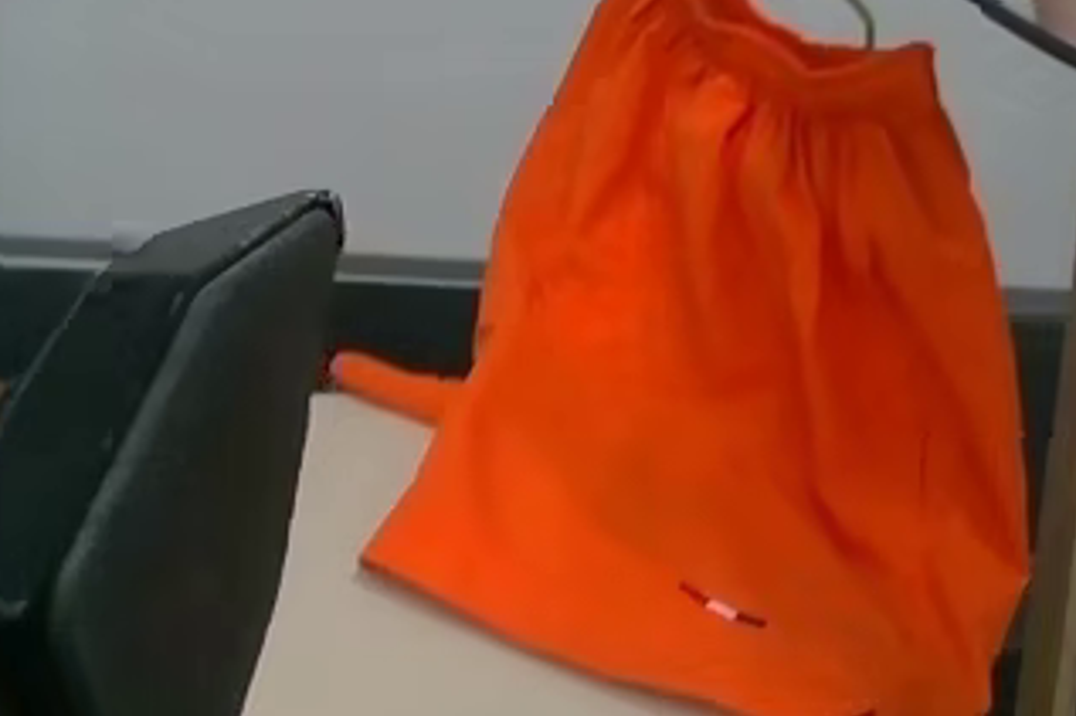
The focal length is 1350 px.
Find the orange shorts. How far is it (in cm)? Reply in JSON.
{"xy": [738, 337], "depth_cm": 59.0}
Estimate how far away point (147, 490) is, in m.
0.07
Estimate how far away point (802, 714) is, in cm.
48.0
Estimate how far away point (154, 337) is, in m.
0.07
